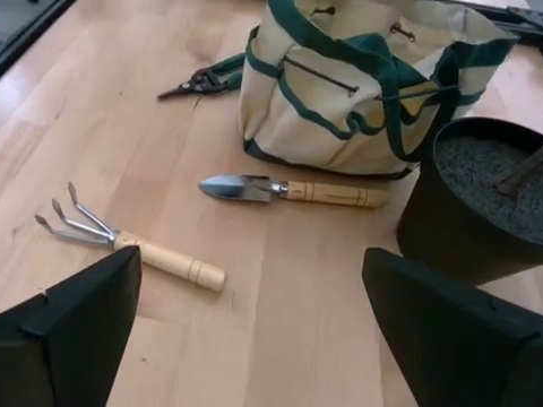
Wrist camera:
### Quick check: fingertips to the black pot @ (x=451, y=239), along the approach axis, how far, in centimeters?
about 13.4 cm

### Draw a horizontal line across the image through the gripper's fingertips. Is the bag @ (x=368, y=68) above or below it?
above

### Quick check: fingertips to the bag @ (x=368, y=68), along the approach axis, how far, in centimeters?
about 18.1 cm

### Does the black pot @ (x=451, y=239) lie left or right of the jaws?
right

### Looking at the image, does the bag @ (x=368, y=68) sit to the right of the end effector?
yes

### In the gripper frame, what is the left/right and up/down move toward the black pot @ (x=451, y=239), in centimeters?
14.9 cm right / 5.8 cm down

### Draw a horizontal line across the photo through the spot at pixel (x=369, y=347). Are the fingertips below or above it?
above

